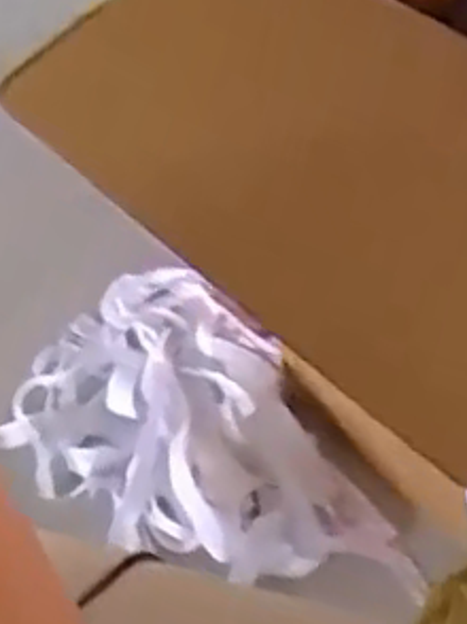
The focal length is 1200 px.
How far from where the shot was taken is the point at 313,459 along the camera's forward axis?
1032mm

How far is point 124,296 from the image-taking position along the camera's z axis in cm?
116.7

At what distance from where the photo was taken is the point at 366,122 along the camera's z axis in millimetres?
691

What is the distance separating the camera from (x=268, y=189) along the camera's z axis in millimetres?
738

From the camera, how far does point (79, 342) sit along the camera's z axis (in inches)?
45.65

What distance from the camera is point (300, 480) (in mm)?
1031

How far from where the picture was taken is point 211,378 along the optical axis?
3.504 feet

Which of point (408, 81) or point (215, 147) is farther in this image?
point (215, 147)

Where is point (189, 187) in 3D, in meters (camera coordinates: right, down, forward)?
(-0.028, -0.080, 0.773)

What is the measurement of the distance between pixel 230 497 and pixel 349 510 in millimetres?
98

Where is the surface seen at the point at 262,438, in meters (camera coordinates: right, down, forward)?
(0.025, 0.107, 1.052)

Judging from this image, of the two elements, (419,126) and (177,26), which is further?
(177,26)

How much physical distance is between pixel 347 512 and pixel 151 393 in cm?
20.3

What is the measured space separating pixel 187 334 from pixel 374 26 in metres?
0.471

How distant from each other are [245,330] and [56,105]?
1.094 ft

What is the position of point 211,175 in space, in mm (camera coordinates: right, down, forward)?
(-14, -87, 762)

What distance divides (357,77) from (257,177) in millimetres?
92

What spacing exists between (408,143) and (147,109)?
19.4 cm

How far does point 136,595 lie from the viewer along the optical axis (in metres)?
0.453

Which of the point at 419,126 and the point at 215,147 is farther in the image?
the point at 215,147

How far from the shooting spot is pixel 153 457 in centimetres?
105.8
